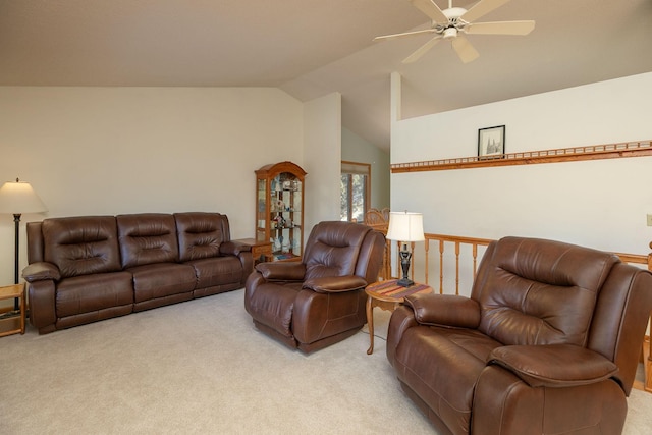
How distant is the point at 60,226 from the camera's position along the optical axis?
343cm

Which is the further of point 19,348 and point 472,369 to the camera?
point 19,348

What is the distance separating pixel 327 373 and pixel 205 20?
310cm

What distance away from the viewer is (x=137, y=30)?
2758mm

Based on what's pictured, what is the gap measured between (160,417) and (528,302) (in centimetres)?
224

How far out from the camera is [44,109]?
12.0ft

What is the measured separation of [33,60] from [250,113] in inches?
111

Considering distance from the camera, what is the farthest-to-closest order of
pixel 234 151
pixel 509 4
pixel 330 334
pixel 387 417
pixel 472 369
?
1. pixel 234 151
2. pixel 509 4
3. pixel 330 334
4. pixel 387 417
5. pixel 472 369

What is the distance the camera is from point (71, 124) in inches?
151

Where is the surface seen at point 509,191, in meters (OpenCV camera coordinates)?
(2.02, -0.29, 3.54)

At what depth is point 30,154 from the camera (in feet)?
11.8

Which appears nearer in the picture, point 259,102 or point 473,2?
point 473,2

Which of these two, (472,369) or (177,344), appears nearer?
(472,369)

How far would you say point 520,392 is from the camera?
1.29 metres

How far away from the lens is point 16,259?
11.0ft

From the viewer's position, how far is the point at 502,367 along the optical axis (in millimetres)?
1398

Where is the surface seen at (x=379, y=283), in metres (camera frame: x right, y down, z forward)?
(0.45, 0.55, 2.69)

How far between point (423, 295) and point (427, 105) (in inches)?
164

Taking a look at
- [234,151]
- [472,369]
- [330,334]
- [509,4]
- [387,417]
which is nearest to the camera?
[472,369]

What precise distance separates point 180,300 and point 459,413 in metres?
3.23

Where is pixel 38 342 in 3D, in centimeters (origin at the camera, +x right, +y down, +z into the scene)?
(-245, 107, 276)

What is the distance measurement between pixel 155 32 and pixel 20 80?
5.87ft

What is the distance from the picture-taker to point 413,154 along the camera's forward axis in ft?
14.6
